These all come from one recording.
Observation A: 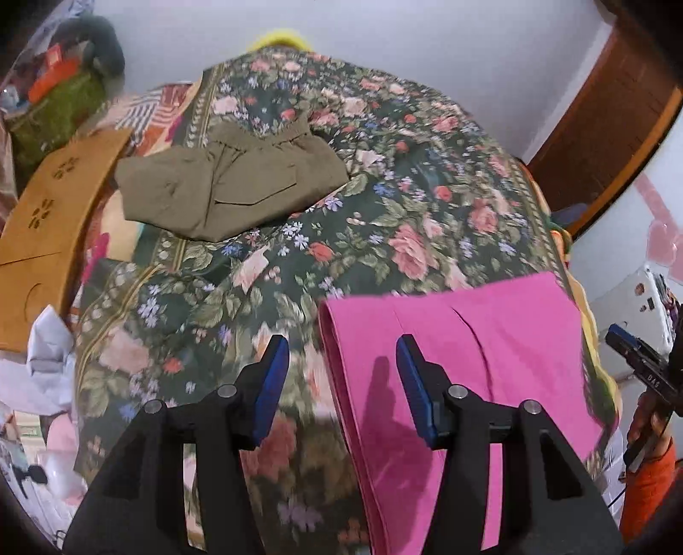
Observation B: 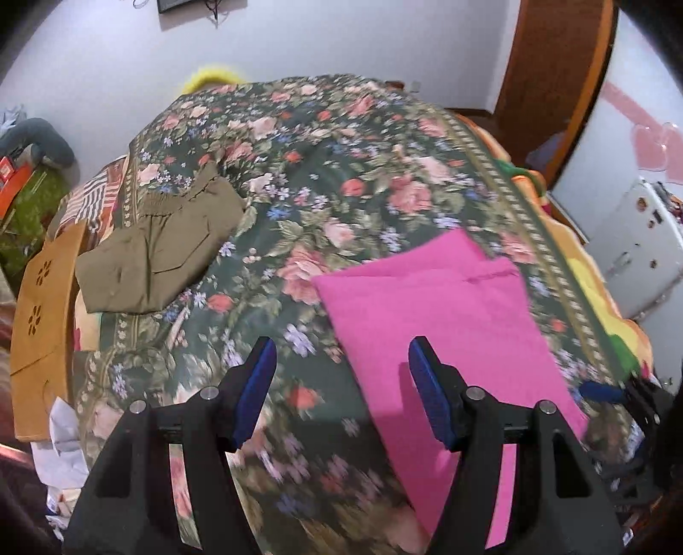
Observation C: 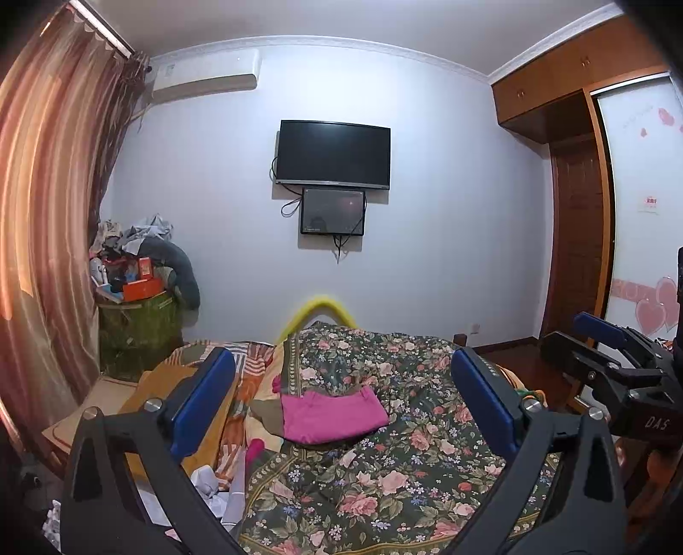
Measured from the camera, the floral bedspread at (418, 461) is 406 millimeters away.
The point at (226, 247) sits 1611 millimeters from the camera.
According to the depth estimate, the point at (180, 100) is 1375 millimeters from the camera.
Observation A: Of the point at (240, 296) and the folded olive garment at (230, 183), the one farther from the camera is the folded olive garment at (230, 183).
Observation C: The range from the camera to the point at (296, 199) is 1634 millimeters.
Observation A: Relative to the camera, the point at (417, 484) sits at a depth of 105 millimeters.
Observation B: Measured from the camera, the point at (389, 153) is 329 millimeters away.
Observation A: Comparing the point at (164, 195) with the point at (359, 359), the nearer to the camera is the point at (359, 359).
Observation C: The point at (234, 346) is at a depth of 1089 millimeters.
